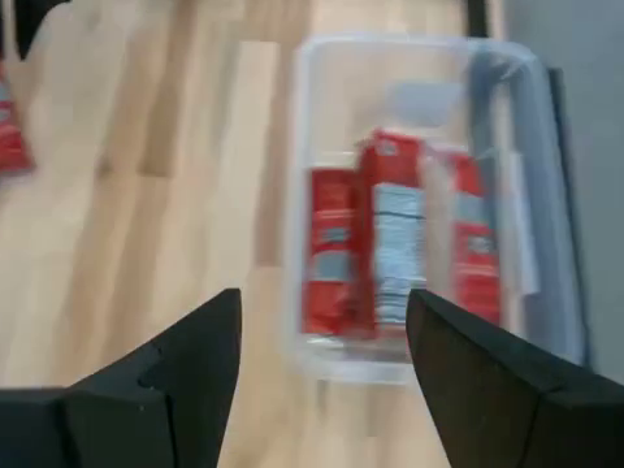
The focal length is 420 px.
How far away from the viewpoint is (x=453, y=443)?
0.275 ft

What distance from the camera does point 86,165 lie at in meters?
0.44

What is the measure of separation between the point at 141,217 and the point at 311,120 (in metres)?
0.22

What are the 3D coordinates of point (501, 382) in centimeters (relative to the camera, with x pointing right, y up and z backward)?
(3.0, -2.4, -7.0)

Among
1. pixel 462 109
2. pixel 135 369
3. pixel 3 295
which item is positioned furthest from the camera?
pixel 462 109

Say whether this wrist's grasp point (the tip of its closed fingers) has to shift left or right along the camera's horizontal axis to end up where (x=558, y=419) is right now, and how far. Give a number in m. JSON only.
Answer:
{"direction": "right", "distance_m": 0.030}

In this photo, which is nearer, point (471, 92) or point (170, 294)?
point (170, 294)

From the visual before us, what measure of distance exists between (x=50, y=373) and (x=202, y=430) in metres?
0.38

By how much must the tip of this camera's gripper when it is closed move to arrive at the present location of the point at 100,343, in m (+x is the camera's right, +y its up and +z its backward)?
(-0.203, -0.085, -0.273)

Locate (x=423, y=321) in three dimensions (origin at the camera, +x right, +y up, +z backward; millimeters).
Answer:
(25, -20, -97)

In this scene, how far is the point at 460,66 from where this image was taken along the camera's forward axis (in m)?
0.52

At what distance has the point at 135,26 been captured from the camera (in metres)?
0.50

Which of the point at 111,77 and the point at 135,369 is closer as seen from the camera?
the point at 135,369

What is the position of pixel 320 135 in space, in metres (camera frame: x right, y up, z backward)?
(0.008, 0.110, -0.475)

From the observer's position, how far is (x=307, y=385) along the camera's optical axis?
1.283ft

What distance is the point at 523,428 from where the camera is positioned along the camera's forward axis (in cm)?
6.5

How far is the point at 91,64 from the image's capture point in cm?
47.9

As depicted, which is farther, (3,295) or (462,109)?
(462,109)

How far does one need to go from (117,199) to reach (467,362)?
0.42 m

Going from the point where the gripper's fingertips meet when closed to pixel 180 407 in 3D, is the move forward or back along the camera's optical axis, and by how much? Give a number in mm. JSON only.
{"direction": "back", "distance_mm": 49}

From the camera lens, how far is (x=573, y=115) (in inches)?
21.04

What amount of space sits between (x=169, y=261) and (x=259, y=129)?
0.582 feet

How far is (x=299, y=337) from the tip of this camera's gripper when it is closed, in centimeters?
30.6

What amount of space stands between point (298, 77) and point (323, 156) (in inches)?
4.27

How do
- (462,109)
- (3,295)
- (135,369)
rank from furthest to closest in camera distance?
(462,109)
(3,295)
(135,369)

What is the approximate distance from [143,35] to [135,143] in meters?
0.15

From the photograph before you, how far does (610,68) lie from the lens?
1.845ft
